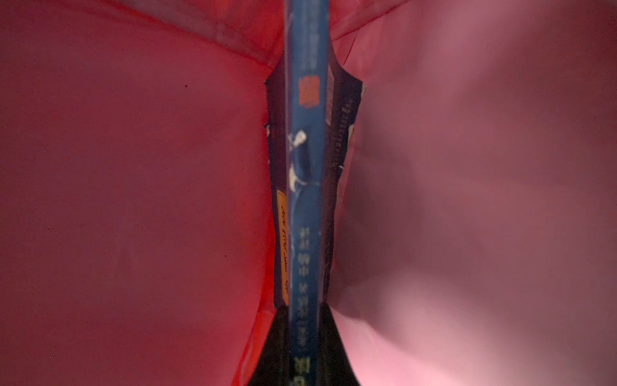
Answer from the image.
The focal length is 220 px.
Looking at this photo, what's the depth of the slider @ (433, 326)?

I can't see the slider here.

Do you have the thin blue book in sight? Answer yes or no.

Yes

